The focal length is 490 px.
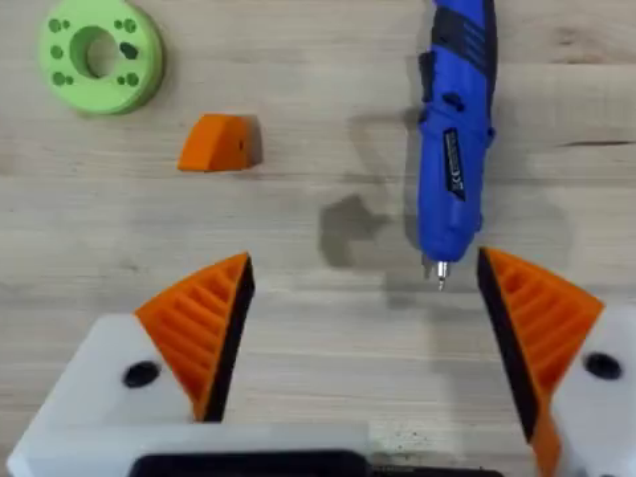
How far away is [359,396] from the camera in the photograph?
415 mm

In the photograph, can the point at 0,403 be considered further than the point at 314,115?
Yes

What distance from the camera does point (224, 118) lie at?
0.334m

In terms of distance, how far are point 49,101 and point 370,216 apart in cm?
27.3

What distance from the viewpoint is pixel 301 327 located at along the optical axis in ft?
1.350

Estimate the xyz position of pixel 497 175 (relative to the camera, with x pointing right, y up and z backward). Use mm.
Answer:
(140, 49, -367)

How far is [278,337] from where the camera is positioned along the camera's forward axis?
1.364 ft

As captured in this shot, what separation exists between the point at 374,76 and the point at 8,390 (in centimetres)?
42.2

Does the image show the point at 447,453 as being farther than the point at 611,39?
Yes

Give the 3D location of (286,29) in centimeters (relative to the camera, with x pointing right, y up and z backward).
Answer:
(-2.3, 15.9, -37.0)

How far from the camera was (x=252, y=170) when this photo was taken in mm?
393

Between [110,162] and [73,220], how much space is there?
60mm

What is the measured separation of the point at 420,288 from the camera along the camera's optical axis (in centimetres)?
39.1

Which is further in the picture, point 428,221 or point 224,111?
point 224,111

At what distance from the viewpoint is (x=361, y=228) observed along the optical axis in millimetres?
389

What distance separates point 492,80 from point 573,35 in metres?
0.079

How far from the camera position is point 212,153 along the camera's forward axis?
0.309 metres

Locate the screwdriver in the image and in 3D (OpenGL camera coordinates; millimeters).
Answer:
(455, 126), at (94, 77, -325)
